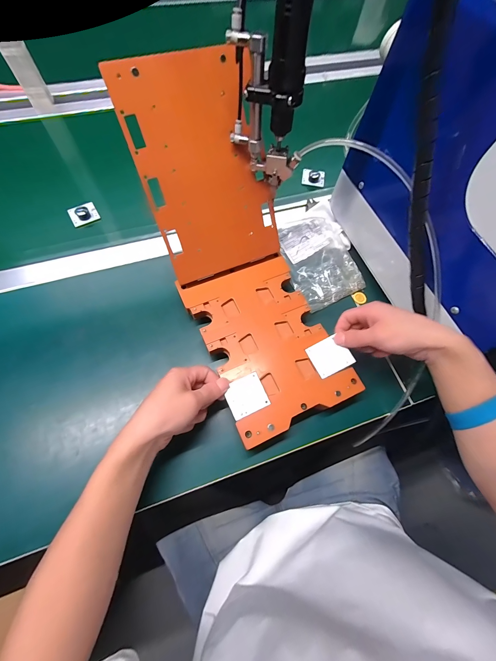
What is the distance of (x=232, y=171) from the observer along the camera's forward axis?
0.334 meters

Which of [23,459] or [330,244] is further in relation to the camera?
[330,244]

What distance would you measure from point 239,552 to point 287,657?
0.683ft

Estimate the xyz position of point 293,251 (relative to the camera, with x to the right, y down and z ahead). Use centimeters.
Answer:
(7.6, -13.2, 44.8)

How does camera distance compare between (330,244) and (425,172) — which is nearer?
(425,172)

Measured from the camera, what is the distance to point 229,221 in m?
0.362

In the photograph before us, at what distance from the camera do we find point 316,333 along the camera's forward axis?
365 millimetres

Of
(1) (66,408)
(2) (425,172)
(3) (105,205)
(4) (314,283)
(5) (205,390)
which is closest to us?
(2) (425,172)

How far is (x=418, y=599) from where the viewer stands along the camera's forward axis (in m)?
0.246

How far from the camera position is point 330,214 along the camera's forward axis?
0.472 m

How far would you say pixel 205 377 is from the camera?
0.323 meters

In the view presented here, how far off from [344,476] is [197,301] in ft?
1.386

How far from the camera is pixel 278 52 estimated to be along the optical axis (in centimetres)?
23.7

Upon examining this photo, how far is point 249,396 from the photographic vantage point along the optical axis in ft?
1.073

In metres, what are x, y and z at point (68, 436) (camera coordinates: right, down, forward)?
(-0.218, 0.129, 0.324)

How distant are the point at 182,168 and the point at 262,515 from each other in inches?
22.46

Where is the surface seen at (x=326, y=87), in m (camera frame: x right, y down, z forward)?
(0.208, -0.647, 0.712)

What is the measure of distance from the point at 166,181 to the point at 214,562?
562mm

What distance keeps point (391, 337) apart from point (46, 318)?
0.463 meters

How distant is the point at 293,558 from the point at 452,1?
0.556 meters

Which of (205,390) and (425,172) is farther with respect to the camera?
(205,390)

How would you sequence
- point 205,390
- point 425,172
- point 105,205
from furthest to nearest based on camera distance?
point 105,205 > point 205,390 > point 425,172

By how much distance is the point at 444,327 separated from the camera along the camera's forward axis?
287mm
